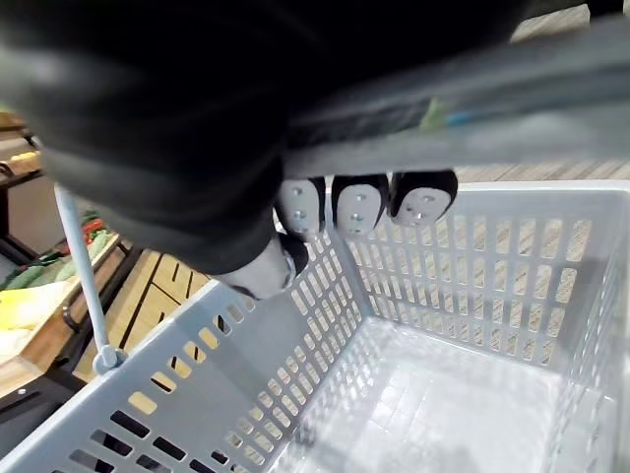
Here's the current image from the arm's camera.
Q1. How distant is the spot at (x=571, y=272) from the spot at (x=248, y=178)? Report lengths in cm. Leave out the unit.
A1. 25

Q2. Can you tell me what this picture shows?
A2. A black robotic hand with pale fingertip pads is held over an empty light grey plastic basket, with wooden display shelves holding produce at the left.

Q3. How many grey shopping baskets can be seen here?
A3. There is one grey shopping basket.

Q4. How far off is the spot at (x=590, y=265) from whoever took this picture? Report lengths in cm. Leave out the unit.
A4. 20

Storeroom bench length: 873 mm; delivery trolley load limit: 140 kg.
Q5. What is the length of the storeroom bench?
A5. 873 mm

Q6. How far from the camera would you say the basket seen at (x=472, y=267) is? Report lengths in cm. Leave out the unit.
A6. 25

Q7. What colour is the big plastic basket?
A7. The basket is light grey.

